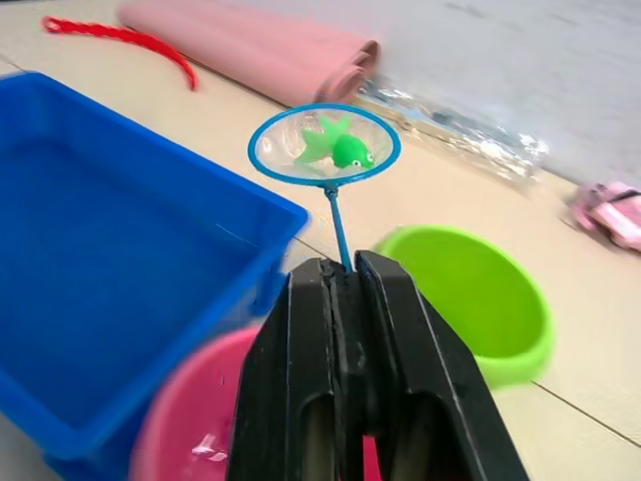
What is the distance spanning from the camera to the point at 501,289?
0.263m

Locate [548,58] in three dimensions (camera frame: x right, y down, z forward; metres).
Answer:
(0.300, -0.235, 0.511)

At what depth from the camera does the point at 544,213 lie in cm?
48.7

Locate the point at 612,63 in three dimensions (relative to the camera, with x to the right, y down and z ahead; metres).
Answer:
(0.362, -0.215, 0.481)

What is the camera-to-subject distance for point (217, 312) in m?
0.207

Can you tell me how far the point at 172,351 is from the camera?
18.2cm

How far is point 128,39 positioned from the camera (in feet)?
1.948

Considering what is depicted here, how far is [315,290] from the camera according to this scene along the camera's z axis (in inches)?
2.80

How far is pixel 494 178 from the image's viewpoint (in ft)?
1.706

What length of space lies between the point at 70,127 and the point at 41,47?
0.288 meters

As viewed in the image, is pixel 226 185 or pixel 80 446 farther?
pixel 226 185

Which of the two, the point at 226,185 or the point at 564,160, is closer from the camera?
the point at 226,185

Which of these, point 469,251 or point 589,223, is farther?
point 589,223

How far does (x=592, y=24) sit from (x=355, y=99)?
0.307m

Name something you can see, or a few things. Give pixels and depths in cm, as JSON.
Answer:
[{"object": "green fish", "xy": [337, 148], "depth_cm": 18.9}]

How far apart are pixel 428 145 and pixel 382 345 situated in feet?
1.724

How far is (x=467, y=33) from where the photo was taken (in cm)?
54.0

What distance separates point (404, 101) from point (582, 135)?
251mm
